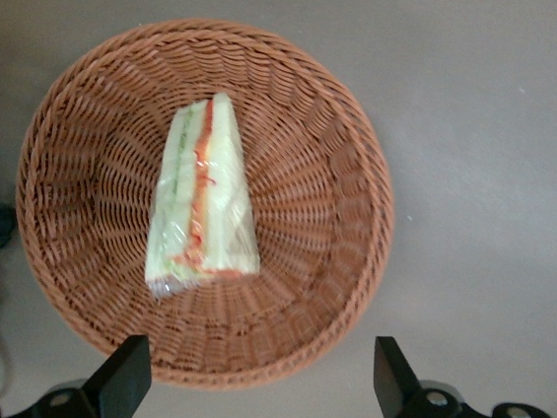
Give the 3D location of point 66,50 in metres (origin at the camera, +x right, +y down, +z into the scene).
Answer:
(-0.179, -0.133, 0.332)

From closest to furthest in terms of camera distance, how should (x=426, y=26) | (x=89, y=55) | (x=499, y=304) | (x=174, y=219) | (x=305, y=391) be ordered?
(x=174, y=219), (x=89, y=55), (x=426, y=26), (x=499, y=304), (x=305, y=391)

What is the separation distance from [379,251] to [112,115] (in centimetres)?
24.3

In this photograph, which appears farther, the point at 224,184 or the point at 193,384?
the point at 193,384

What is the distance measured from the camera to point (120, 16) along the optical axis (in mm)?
324

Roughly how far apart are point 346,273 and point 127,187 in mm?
202

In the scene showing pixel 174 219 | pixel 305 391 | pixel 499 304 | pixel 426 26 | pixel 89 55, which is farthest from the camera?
pixel 305 391

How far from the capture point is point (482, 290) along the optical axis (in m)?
0.348

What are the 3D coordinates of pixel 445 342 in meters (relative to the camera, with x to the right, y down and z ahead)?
(0.162, 0.130, 0.361)

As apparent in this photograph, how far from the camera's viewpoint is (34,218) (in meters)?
0.311

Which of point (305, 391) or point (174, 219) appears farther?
point (305, 391)

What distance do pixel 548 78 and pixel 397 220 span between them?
170 mm

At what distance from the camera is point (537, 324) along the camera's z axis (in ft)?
1.154

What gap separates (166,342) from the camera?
13.42 inches

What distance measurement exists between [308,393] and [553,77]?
0.364m

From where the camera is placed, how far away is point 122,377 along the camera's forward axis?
12.4cm

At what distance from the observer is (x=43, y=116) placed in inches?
11.42

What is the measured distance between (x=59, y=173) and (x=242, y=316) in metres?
0.196

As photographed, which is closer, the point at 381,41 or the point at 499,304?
the point at 381,41

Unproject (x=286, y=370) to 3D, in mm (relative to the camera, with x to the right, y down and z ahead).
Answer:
(7, 133, 311)

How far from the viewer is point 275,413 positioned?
15.24 inches

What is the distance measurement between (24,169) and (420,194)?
32.3 centimetres

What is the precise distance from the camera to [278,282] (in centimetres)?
34.4
